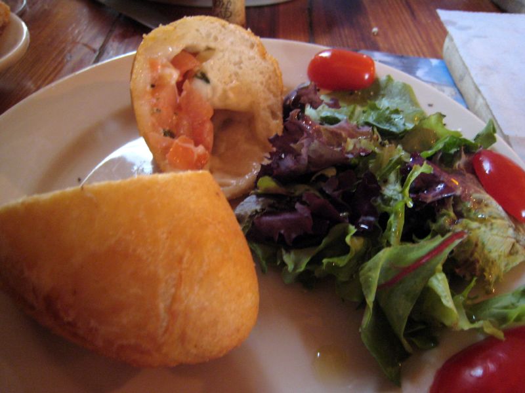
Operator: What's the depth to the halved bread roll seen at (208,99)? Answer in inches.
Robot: 8.7 inches
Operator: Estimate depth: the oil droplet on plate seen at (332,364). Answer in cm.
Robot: 17.0 centimetres
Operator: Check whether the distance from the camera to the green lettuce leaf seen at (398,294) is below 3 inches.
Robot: no
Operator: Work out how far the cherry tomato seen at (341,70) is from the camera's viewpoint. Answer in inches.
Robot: 9.8 inches
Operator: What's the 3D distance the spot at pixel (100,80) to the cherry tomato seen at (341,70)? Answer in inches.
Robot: 4.5 inches
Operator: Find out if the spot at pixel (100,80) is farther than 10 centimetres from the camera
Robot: yes
